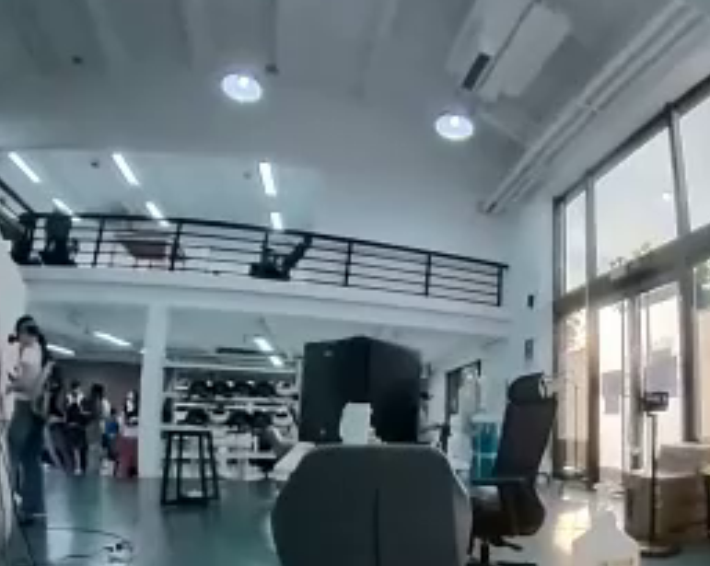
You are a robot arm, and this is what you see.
Question: I'd like to know how much farther pixel column 556, row 139 is than pixel column 658, row 313 from where the camera is.
Answer: ~1.50 m

Question: Of the two, pixel column 255, row 553 and pixel column 653, row 349, which one is farther back?
Answer: pixel column 653, row 349

Question: Not the pixel distance, the real one: how far is pixel column 360, row 390 from pixel column 556, row 139?
Answer: ~4.73 m

Question: Is pixel column 581, row 556 nearer the camera than pixel column 360, row 390, or is it the reverse?
Answer: pixel column 581, row 556

Question: Measure how far pixel column 255, row 553 and pixel column 581, row 556 are from each other.
Answer: ~2.78 m

Question: Give the depth of pixel column 288, row 208 relative to the camera.
Answer: ~6.65 m

Question: Kindly provide the distance between pixel column 658, row 313 and pixel column 288, row 208.
Answer: ~5.26 m

